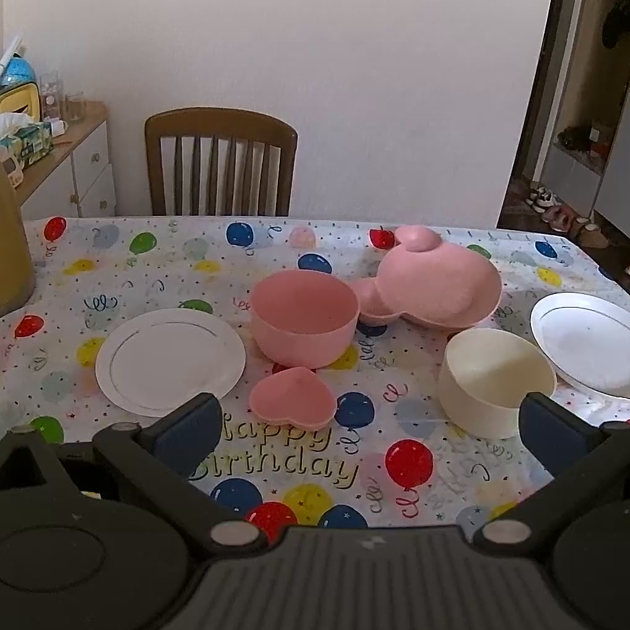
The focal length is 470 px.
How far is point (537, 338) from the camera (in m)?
0.526
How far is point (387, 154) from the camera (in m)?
1.391
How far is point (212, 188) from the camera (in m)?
1.285
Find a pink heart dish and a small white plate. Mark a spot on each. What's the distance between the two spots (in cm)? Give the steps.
Pink heart dish: pixel (293, 399), depth ≈ 40.5 cm
Small white plate: pixel (169, 359), depth ≈ 43.8 cm
Offset in the image plane ≈ 13.8 cm
Depth offset = 43.8 - 40.5 = 3.3 cm
Total distance = √(offset in the image plane² + depth offset²) = √(13.8² + 3.3²) = 14.2 cm
